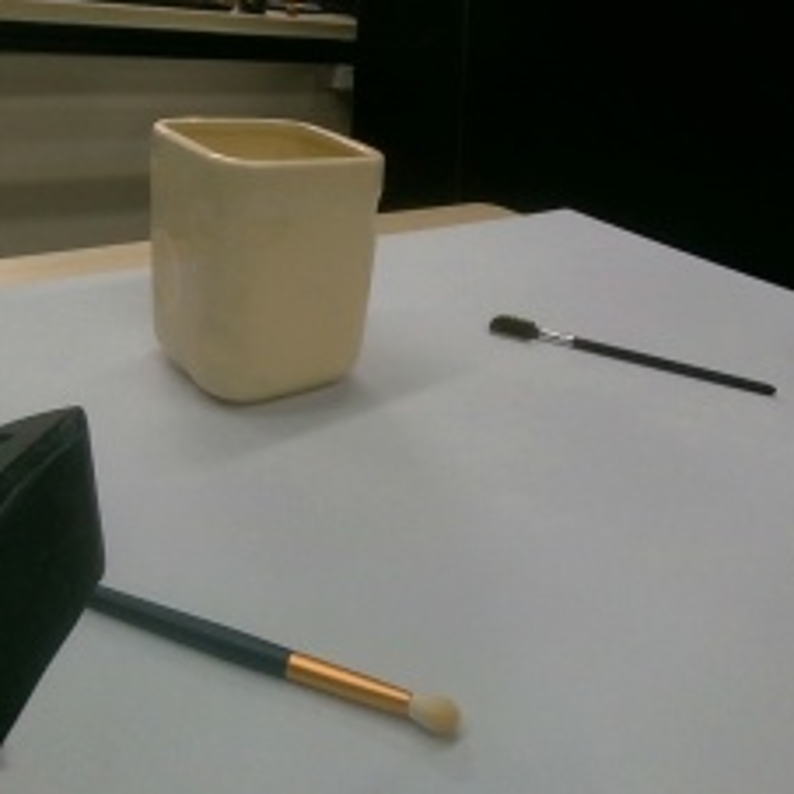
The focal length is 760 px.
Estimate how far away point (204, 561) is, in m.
0.25
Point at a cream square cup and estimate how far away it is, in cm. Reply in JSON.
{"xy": [264, 183], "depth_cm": 28.7}
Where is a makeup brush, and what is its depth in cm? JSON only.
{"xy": [183, 627], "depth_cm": 22.0}
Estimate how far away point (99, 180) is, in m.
1.55
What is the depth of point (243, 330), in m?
0.31
